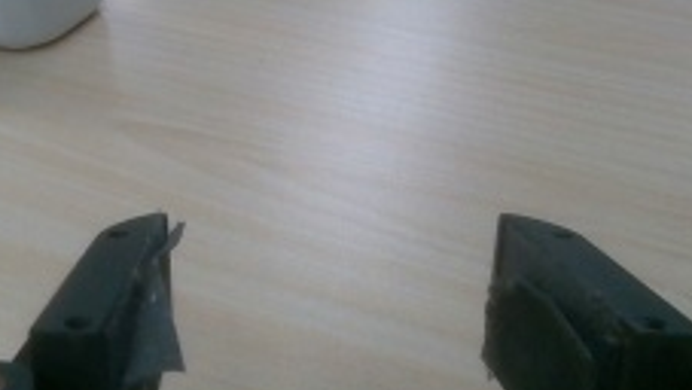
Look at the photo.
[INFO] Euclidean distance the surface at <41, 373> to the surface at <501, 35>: 29.2 cm
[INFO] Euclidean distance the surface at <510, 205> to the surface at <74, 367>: 17.5 cm
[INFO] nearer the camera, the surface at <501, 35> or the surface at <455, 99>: The surface at <455, 99>
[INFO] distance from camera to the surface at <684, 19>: 36.3 cm
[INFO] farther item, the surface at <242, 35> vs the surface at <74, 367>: The surface at <242, 35>
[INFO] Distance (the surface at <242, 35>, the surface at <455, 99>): 9.6 cm
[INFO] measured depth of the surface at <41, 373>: 6.5 cm
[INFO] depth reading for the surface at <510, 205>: 22.0 cm
